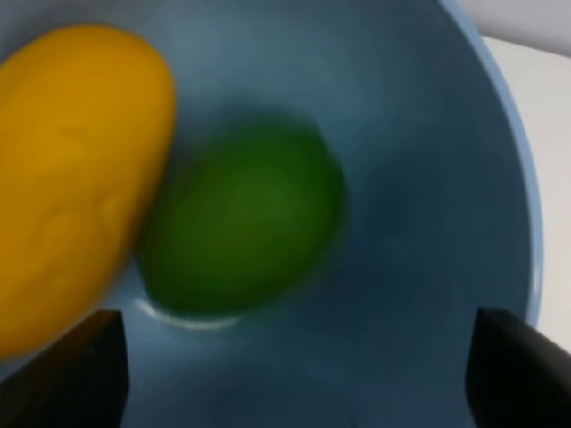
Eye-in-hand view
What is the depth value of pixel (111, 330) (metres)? 0.109
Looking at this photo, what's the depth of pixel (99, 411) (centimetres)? 10.4
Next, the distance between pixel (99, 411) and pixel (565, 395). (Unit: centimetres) 8.2
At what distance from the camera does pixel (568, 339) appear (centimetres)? 21.3
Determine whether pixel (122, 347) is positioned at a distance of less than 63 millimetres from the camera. no
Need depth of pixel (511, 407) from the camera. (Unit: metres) 0.102
